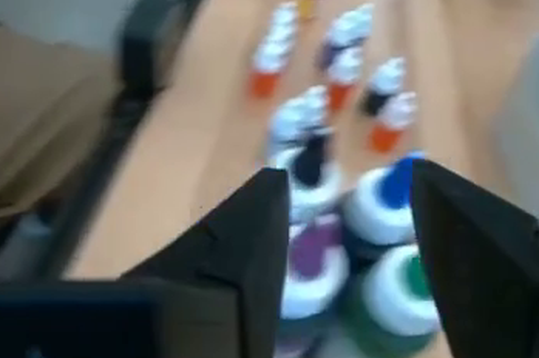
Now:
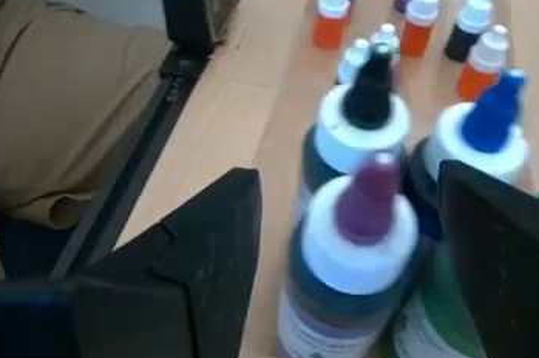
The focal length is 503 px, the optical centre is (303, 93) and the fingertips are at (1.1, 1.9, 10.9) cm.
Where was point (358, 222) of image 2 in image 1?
[301, 263]
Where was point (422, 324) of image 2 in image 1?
[344, 344]
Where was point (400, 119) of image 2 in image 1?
[333, 181]
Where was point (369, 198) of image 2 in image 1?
[309, 246]
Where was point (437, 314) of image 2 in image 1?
[358, 334]
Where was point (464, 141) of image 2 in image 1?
[378, 199]
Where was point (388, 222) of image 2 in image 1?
[320, 266]
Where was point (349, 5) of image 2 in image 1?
[282, 63]
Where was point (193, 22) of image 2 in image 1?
[143, 69]
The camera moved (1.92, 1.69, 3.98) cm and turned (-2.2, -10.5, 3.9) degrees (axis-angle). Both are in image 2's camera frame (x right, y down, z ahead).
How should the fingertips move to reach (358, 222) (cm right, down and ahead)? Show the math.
In image 1: (301, 263)
Lens distortion: small
Without the rotation = (301, 263) rotated by (2.2, 10.5, -3.9) degrees = (405, 241)
Disparity in x = 405 - 358 = 47 px
Pixels from centre = 405 - 303 = 102 px
Depth = (focal length × move right - pixels from centre × move ahead) / disparity = (503 × 1.92 - 102 × 3.98) / 47 = (965.76 - 405.96) / 47 = 559.8 / 47 = 11.9 cm
Right of the camera = (x - centre x) × depth / focal length = (358 - 303) × 11.9 / 503 = 1.3 cm
Down from the camera = (y - centre y) × depth / focal length = (222 - 93) × 11.9 / 503 = 3.1 cm
Offset = (right, down, depth) - fingertips = (1.3, 3.1, 11.9) - (1.1, 1.9, 10.9) = (0.2, 1.2, 1.0) cm
Between the fingers? maybe
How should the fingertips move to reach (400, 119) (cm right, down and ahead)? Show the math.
In image 1: (333, 181)
Lens distortion: small
Without the rotation = (333, 181) rotated by (2.2, 10.5, -3.9) degrees = (433, 158)
Disparity in y = 158 - 119 = 39 px
Pixels from centre = 158 - 93 = 65 px
Depth = (focal length × move down - pixels from centre × move ahead) / disparity = (503 × 1.69 - 65 × 3.98) / 39 = (850.07 - 258.7) / 39 = 591.37 / 39 = 15.2 cm
Right of the camera = (x - centre x) × depth / focal length = (400 - 303) × 15.2 / 503 = 2.9 cm
Down from the camera = (y - centre y) × depth / focal length = (119 - 93) × 15.2 / 503 = 0.8 cm
Offset = (right, down, depth) - fingertips = (2.9, 0.8, 15.2) - (1.1, 1.9, 10.9) = (1.8, -1.1, 4.3) cm
Between the fingers? no
